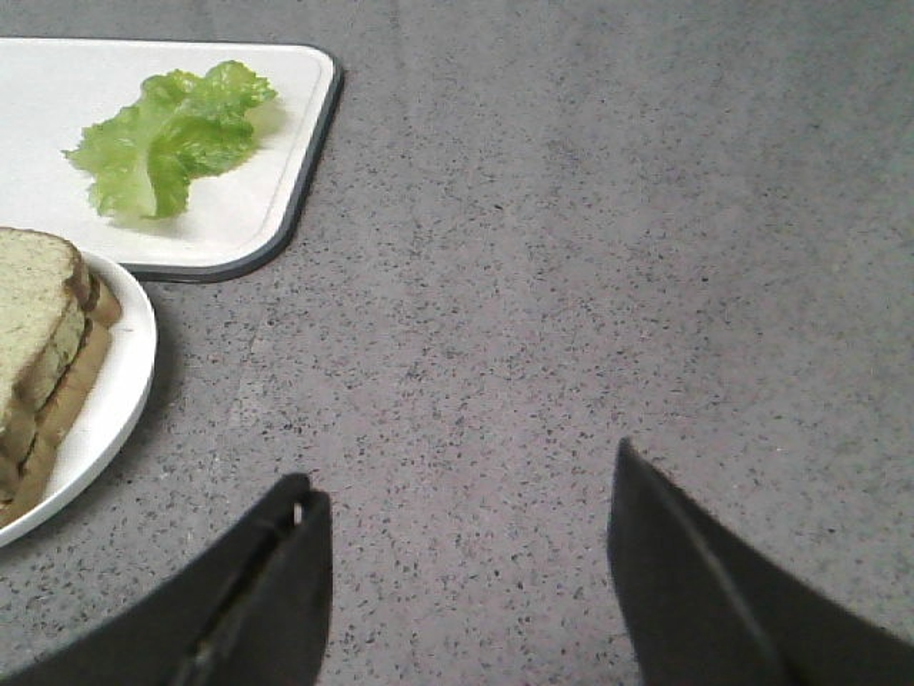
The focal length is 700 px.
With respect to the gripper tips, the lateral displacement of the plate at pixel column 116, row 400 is 16.0 centimetres left.
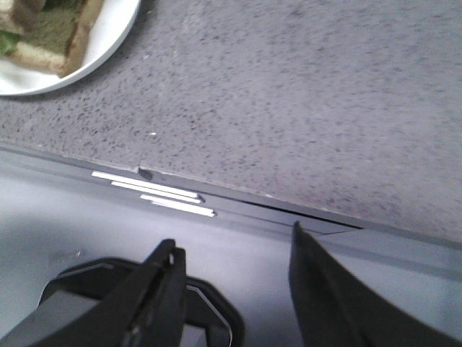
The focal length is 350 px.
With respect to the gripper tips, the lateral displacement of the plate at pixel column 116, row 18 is 9.0 centimetres left.
